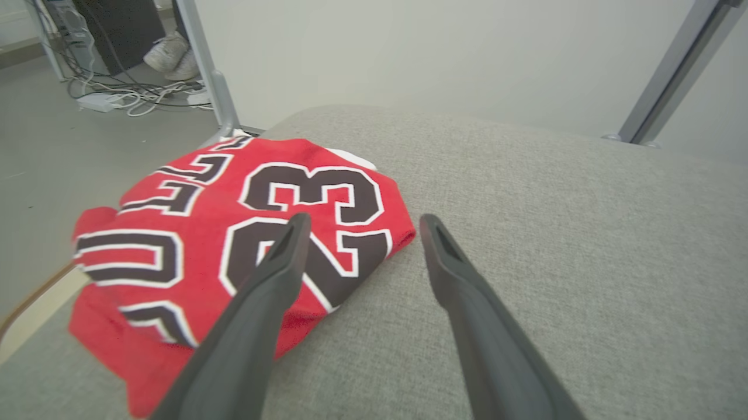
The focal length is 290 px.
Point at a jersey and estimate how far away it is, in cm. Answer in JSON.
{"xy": [175, 233], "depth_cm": 12.7}
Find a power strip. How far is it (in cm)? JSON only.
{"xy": [117, 97], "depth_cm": 115.1}
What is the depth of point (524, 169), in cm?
24.0
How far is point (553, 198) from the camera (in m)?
0.210
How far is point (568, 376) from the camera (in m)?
0.123
